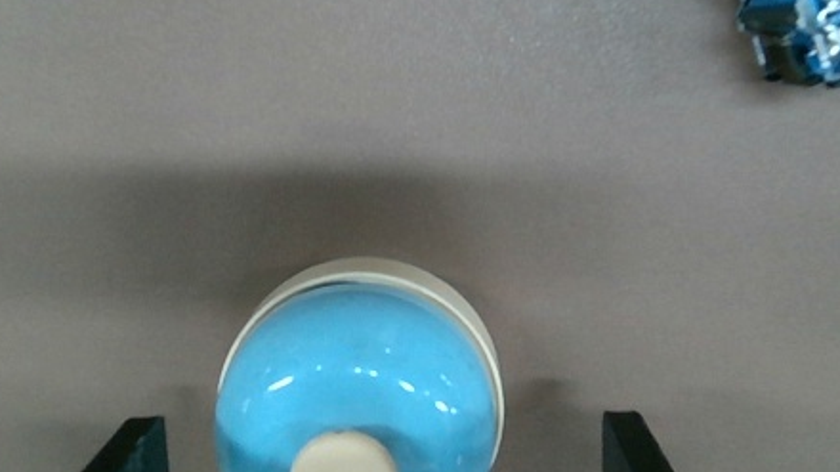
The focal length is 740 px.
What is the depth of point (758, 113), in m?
0.166
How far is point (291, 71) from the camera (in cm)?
16.6
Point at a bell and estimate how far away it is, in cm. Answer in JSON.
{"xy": [357, 434], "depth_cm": 13.3}
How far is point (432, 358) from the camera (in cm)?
14.4
